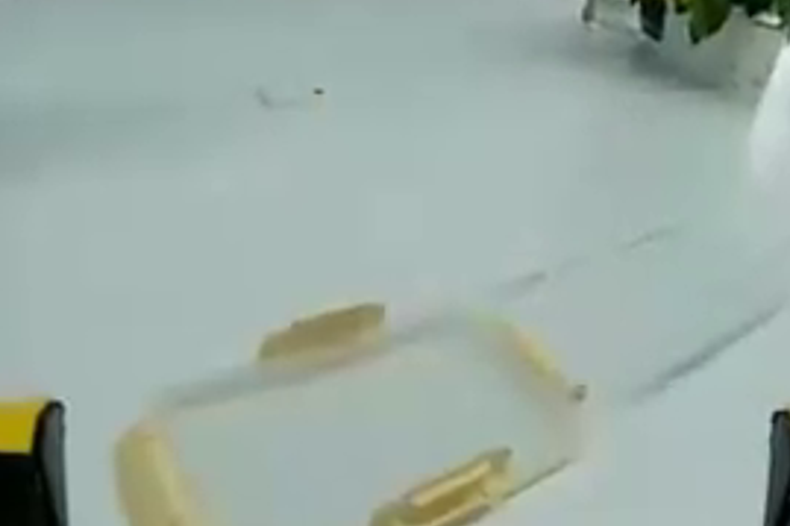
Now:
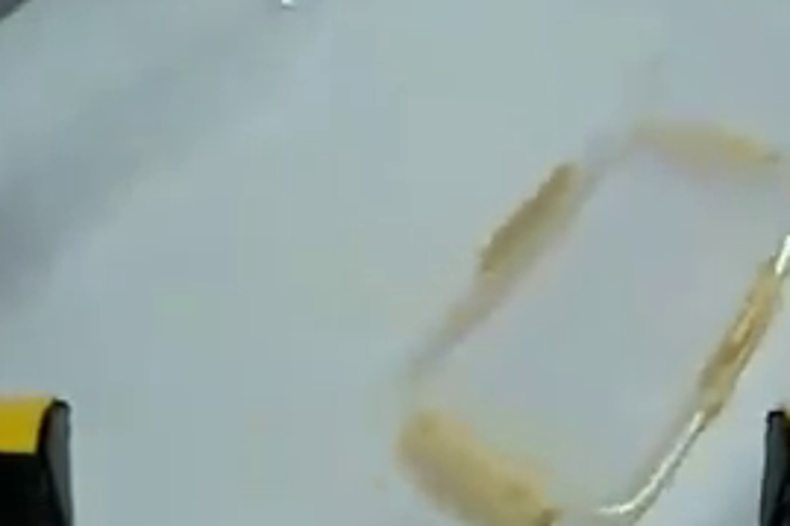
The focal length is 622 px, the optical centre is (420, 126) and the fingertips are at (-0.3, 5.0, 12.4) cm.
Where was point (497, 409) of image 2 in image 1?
[207, 461]
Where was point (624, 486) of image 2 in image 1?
out of view
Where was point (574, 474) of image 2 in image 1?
out of view
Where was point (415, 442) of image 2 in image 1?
[125, 448]
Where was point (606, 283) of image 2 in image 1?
[357, 417]
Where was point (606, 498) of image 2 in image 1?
out of view
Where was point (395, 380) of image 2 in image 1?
[152, 404]
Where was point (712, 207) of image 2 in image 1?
[491, 405]
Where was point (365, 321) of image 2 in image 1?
[155, 349]
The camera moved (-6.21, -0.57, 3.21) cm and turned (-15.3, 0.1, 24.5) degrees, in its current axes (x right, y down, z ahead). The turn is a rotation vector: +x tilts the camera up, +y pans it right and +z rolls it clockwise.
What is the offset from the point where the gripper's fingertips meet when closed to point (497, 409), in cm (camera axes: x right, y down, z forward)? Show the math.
In image 1: (207, 461)
Lens distortion: too large to triangulate
Estimated depth ≈ 21.2 cm
Right of the camera ≈ 2.9 cm
Down from the camera ≈ 10.5 cm
Offset = (right, down, depth) - fingertips = (2.9, 10.5, 21.2) - (-0.3, 5.0, 12.4) = (3.2, 5.5, 8.8) cm
Would closing now pinch that exact spot? no
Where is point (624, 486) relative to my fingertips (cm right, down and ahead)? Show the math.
In image 1: out of view, so can't triangulate
Estimated depth ≈ 17.6 cm
Right of the camera ≈ 6.9 cm
Down from the camera ≈ 12.1 cm
Offset = (right, down, depth) - fingertips = (6.9, 12.1, 17.6) - (-0.3, 5.0, 12.4) = (7.2, 7.1, 5.2) cm
Would closing now pinch that exact spot? no
